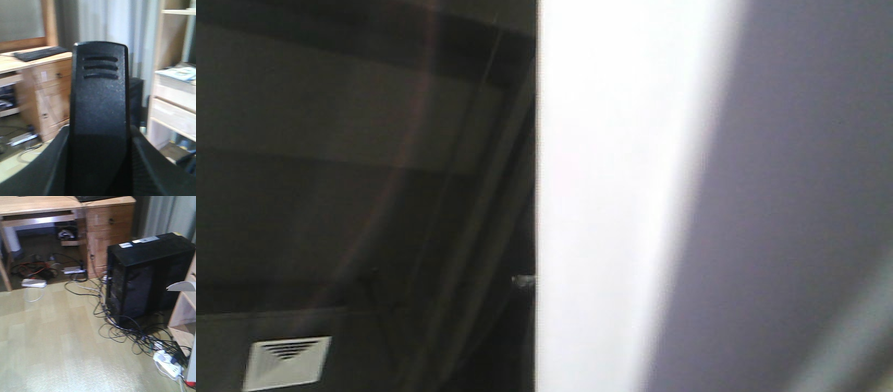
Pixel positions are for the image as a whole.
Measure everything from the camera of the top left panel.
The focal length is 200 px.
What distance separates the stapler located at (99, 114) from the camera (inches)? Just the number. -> 4.3
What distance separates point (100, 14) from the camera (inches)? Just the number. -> 72.4
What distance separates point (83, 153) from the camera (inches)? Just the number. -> 4.1
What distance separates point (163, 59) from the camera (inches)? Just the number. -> 46.4
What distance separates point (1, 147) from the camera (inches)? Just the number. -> 66.8
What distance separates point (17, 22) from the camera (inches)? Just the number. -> 87.2
